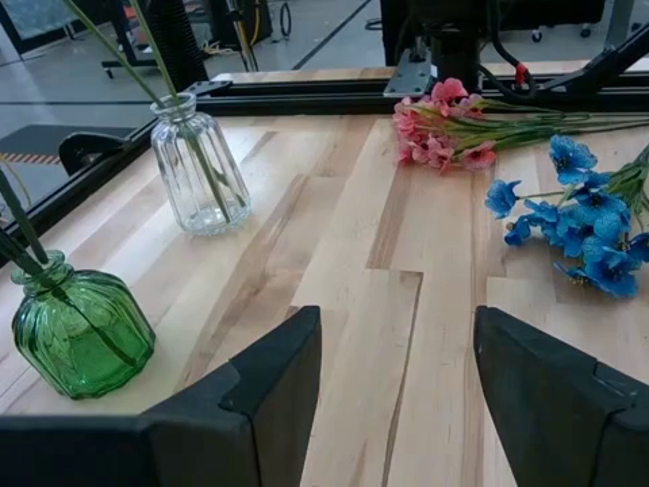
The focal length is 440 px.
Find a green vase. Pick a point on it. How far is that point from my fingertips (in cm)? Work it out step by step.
Where the fingertips would meet: pixel (400, 324), depth: about 11.0 cm
Green vase: pixel (83, 333), depth: about 24.3 cm
Ahead = object depth - fingertip depth = 24.3 - 11.0 = 13.3 cm
Right of the fingertips: about -16.5 cm
Down from the fingertips: about 2.9 cm
Total distance = sqrt(ahead^2 + right^2 + down^2) = sqrt(13.3^2 + (-16.5)^2 + 2.9^2) = 21.4 cm
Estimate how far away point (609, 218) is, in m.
0.27
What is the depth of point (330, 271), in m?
0.33
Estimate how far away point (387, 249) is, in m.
0.34
